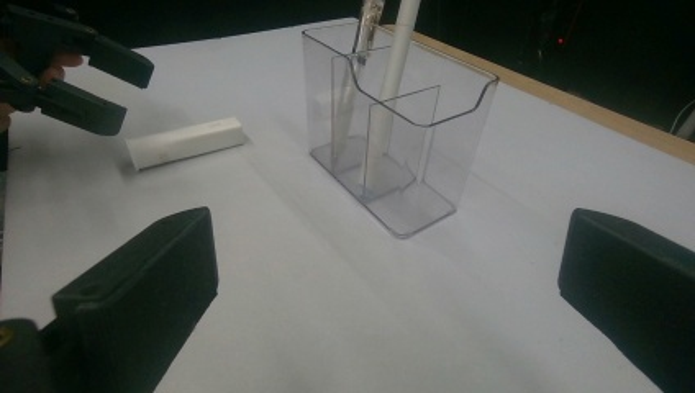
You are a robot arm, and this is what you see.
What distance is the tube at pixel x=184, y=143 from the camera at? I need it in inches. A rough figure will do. 11 inches
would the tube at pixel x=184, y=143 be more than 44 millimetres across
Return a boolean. False
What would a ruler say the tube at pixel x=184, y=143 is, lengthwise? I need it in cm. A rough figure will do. 9 centimetres
